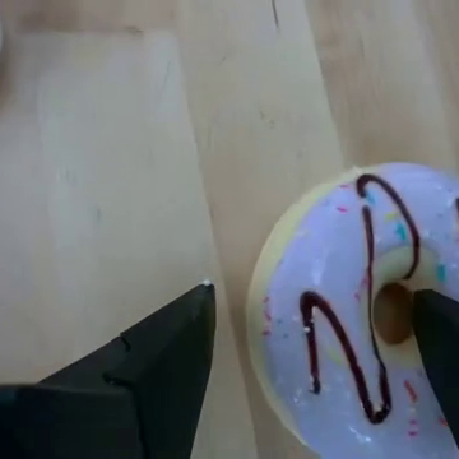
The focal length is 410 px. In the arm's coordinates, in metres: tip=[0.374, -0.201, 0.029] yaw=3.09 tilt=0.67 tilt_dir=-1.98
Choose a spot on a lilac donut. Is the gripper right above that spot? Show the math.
Lilac donut: at (400, 300)
Spot straight below the gripper: (321, 305)
Offset right in the image ≈ 0.019 m
Offset up in the image ≈ 0.001 m
Image right, in the arm's axes = (cos(yaw), sin(yaw)) = (cos(3.09), sin(3.09)) = (-0.999, 0.052)
Image up, in the arm's axes = (-sin(yaw), cos(yaw)) = (-0.052, -0.999)
Move = offset right * image right + offset up * image up = 0.019 * (-0.999, 0.052) + 0.001 * (-0.052, -0.999) = (-0.019, 0.000) m
Goal = tip + move = (0.374, -0.201) + (-0.019, 0.000) = (0.355, -0.201) m
Distance to move = sqrt((-0.019)^2 + 0.000^2) = 0.019 m
Lined up (within 0.02 m)? 0.019 < 0.02, so yes
